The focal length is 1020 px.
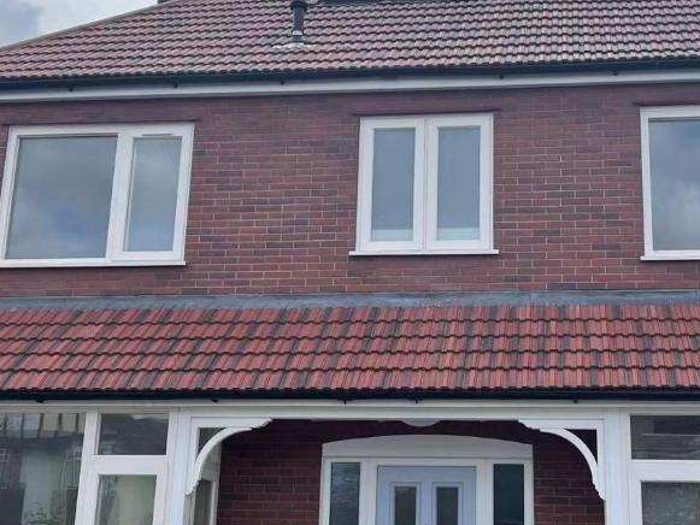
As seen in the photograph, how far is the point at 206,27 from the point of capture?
12.0 meters

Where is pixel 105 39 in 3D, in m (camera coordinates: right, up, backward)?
(-2.79, 2.56, -11.85)

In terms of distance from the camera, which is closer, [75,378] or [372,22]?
[75,378]

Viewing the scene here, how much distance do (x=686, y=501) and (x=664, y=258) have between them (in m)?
2.29

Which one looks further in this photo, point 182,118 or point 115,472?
point 182,118

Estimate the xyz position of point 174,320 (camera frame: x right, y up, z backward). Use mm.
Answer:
(-1644, -545, -9754)

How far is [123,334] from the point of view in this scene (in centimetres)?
960

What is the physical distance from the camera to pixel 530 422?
27.5 feet

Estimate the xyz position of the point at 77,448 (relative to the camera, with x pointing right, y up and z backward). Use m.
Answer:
(-2.39, -1.63, -9.24)

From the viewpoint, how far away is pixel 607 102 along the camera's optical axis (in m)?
9.93

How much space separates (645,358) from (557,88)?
306 centimetres

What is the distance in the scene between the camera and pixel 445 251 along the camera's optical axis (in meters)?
9.76

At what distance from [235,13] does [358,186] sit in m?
3.45

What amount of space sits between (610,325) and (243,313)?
340cm

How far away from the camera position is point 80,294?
1033 cm

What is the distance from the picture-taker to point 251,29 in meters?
11.8

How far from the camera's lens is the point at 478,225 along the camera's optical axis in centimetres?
986

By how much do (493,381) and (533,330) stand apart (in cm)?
82

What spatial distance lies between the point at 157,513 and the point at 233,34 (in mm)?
5539

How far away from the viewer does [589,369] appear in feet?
27.5
